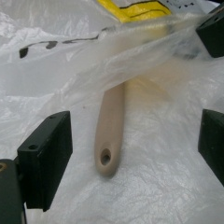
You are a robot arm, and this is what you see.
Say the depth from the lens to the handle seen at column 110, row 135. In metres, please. 0.170 metres.
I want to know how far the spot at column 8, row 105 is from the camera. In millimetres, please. 201 millimetres.
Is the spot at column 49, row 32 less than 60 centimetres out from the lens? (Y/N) Y.
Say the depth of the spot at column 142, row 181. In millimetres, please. 151 millimetres.
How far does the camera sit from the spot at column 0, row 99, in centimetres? 20.6 centimetres.
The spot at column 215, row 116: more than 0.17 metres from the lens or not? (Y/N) N.
